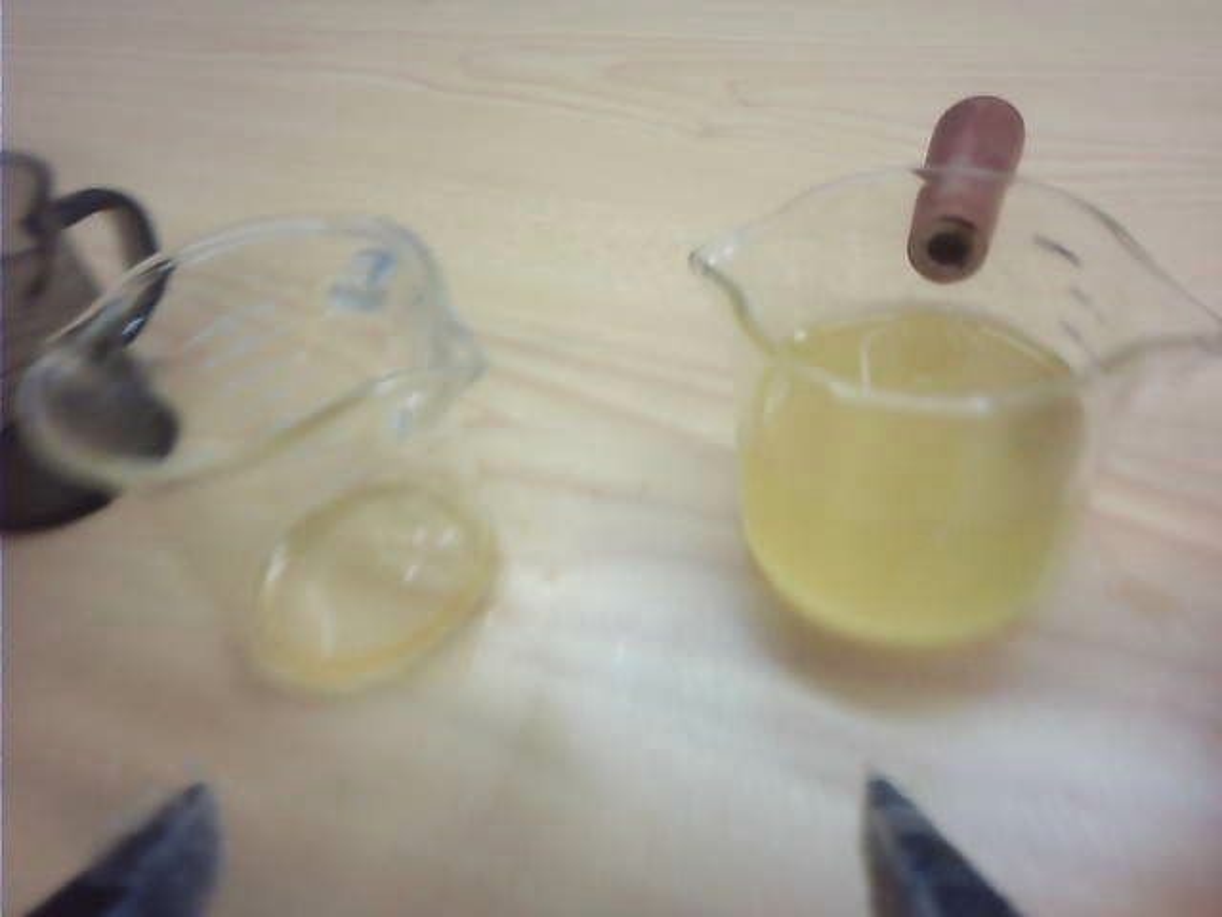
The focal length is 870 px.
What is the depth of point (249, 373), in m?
0.221
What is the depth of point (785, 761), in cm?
13.5
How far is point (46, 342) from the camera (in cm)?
17.3
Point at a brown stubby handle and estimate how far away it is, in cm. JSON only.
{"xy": [965, 188], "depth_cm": 16.2}
